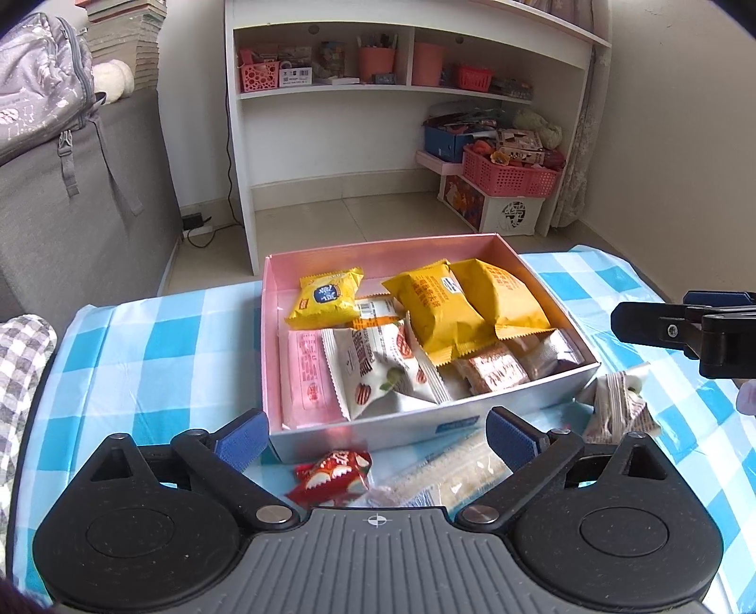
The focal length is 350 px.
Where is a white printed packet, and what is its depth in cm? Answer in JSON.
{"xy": [376, 361], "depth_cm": 22.9}
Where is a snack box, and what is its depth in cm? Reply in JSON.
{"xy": [382, 259], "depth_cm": 35.9}
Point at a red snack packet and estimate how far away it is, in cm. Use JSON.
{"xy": [337, 480], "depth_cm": 18.1}
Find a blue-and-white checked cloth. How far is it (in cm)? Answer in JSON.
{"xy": [153, 370], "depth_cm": 27.0}
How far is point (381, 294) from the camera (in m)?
0.343
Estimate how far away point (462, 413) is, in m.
0.225
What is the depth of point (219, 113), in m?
0.849
